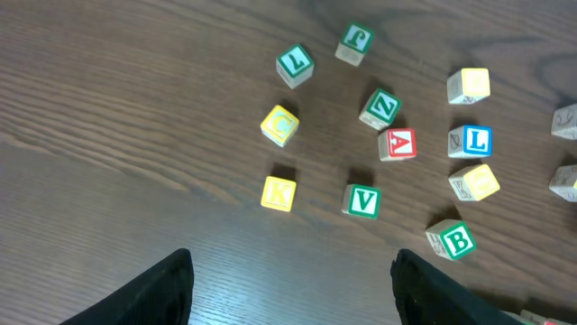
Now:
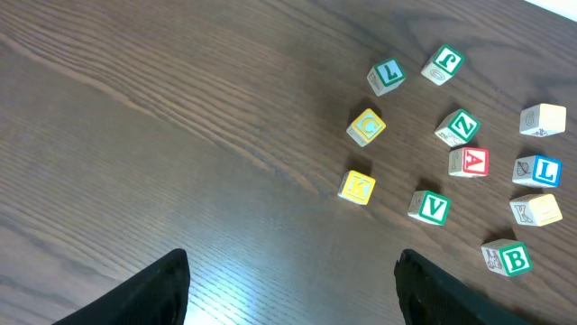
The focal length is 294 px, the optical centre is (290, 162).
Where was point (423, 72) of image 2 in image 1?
[336, 55]
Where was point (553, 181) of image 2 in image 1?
[485, 150]
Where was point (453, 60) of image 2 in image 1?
[362, 37]
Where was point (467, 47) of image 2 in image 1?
[381, 20]
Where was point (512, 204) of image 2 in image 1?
[451, 181]
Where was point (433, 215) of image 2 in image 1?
[364, 209]
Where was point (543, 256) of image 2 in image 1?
[490, 230]
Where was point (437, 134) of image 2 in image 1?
[361, 119]
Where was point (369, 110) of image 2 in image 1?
[278, 107]
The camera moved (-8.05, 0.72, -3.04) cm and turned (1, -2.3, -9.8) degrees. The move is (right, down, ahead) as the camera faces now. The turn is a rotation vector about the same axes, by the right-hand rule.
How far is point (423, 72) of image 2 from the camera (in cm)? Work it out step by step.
Same point in image 1: (336, 55)
Lens distortion: small
Without the rotation = (336, 55) rotated by (-1, 2.3, 9.8) degrees = (365, 70)
Disparity in x = 365 - 423 = -58 px
Pixels from centre = 365 - 290 = 75 px
Depth = (focal length × move right - pixels from centre × move ahead) / disparity = (294 × (-8.05) - 75 × (-3.04)) / (-58) = (-2366.7 - (-228)) / (-58) = -2138.7 / (-58) = 36.9 cm
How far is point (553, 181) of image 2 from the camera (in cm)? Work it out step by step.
Same point in image 1: (485, 150)
Lens distortion: small
Without the rotation = (485, 150) rotated by (-1, 2.3, 9.8) degrees = (501, 190)
Disparity in x = 501 - 553 = -52 px
Pixels from centre = 501 - 290 = 211 px
Depth = (focal length × move right - pixels from centre × move ahead) / disparity = (294 × (-8.05) - 211 × (-3.04)) / (-52) = (-2366.7 - (-641.44)) / (-52) = -1725.26 / (-52) = 33.2 cm
